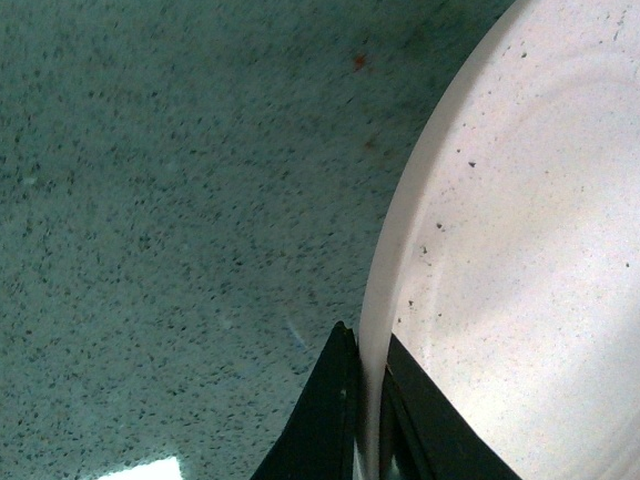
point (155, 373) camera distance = 8in.
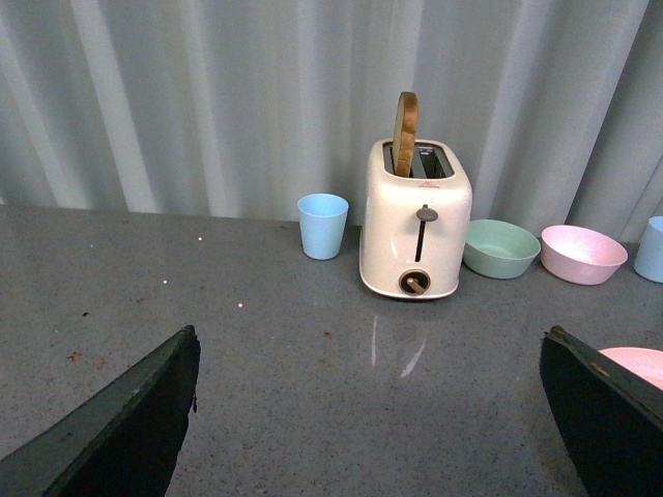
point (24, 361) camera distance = 18in.
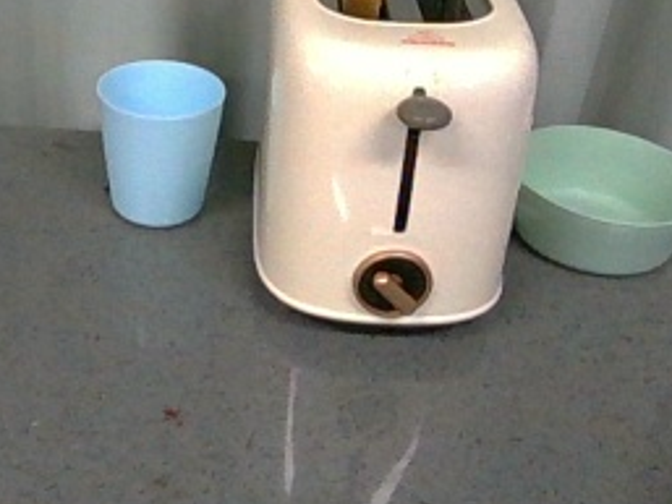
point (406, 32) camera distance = 20in.
